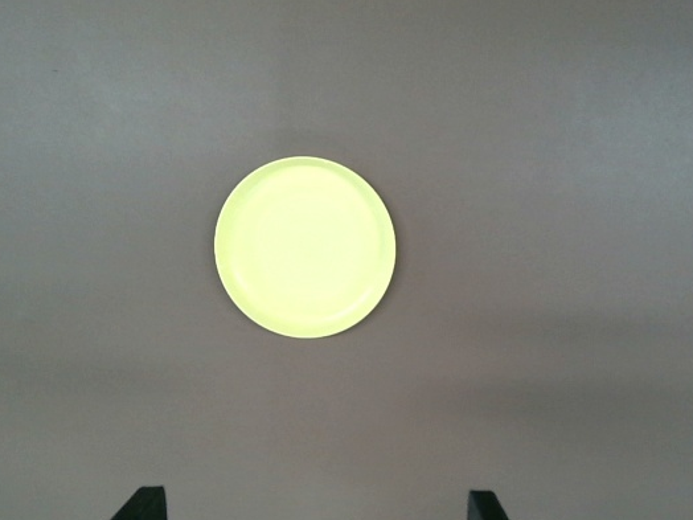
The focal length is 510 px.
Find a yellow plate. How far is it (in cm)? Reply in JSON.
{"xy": [304, 232], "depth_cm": 52.7}
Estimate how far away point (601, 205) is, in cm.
52.0
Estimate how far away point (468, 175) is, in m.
0.517
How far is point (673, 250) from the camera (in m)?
0.526
